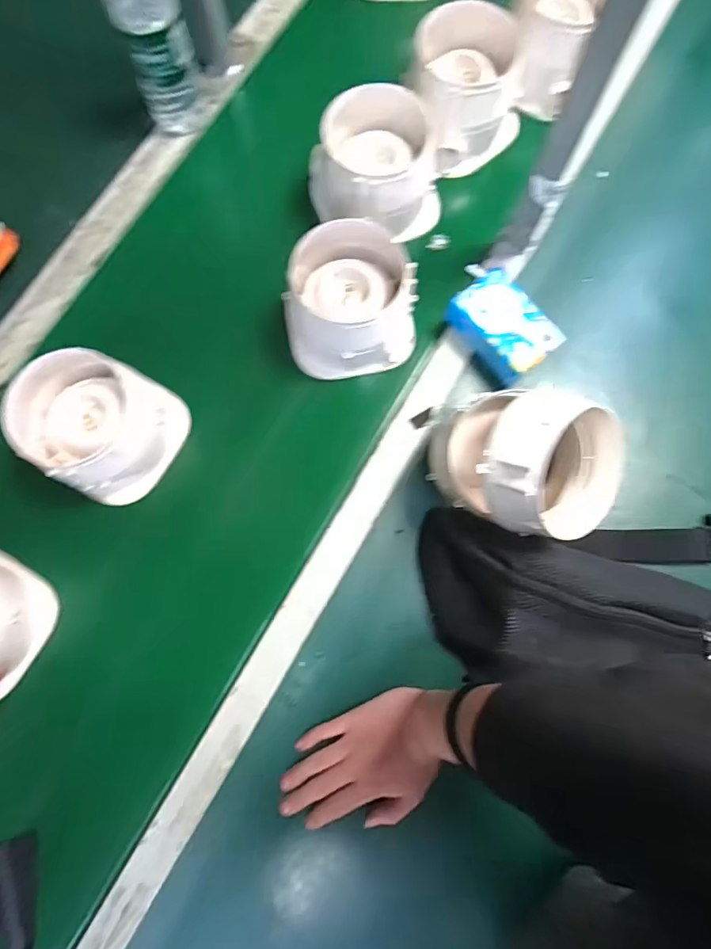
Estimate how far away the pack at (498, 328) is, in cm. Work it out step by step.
Opposite edges: (467, 286), (538, 365)
True span ~ 11.7 cm
Span in pixels = sqrt((538 - 467)**2 + (365 - 286)**2) = 106 px
Focal length ~ 480 px
Distance from the camera = focal length * true span / span in pixels = 480 * 11.7 / 106 = 53.0 cm
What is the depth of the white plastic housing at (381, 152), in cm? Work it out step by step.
Opposite edges: (399, 84), (400, 241)
True span ~ 17.7 cm
Span in pixels = sqrt((400 - 399)**2 + (241 - 84)**2) = 157 px
Distance from the camera = focal length * true span / span in pixels = 480 * 17.7 / 157 = 54.1 cm
